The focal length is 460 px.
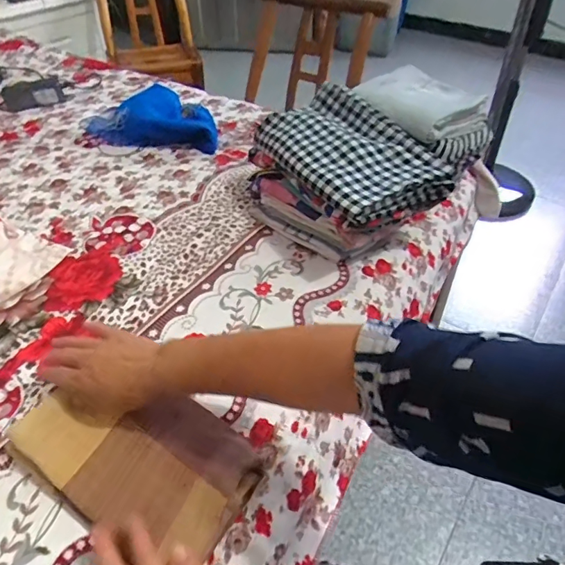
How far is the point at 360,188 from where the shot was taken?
58.0 centimetres

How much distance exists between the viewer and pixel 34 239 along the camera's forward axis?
2.283 feet

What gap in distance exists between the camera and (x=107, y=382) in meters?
0.431

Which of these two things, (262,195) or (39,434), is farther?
(262,195)

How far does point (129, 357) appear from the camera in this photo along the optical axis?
1.445 feet

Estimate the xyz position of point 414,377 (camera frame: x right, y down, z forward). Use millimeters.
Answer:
(86, 62, 302)

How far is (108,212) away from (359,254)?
410mm

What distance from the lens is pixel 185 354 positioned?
395 millimetres

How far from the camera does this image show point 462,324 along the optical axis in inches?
47.50

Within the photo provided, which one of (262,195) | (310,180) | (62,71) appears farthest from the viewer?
(62,71)

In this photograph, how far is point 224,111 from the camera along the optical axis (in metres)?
1.009

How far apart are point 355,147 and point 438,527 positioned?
2.240 feet

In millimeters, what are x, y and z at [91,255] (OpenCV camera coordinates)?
(-277, -39, 672)

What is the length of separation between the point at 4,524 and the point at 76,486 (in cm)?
6.5

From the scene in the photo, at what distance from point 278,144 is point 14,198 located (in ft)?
1.524

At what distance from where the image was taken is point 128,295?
611 millimetres

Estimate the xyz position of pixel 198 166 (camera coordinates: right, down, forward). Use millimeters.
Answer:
(-156, -215, 856)

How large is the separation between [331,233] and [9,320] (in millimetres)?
430

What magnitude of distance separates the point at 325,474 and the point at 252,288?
24.2 cm

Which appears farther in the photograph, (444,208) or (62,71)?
(62,71)

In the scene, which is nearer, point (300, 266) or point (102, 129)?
point (300, 266)

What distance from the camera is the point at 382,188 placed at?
0.576 metres

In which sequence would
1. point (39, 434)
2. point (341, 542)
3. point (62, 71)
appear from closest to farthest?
point (39, 434) → point (341, 542) → point (62, 71)
